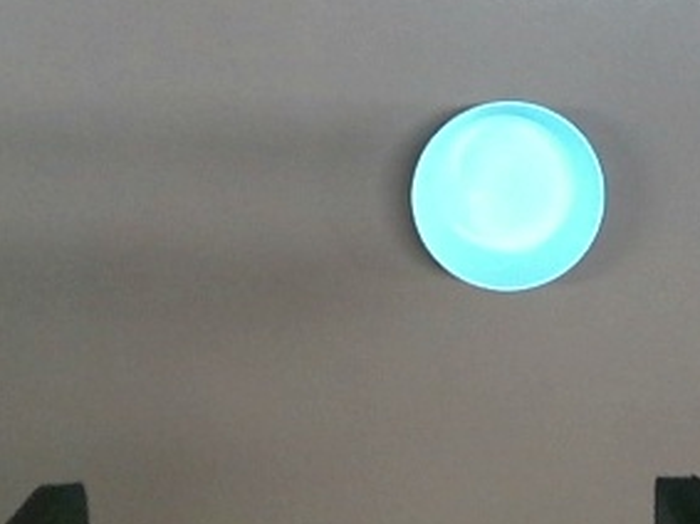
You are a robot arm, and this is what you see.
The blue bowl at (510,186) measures 124 mm across.
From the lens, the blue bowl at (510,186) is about 632 mm away.
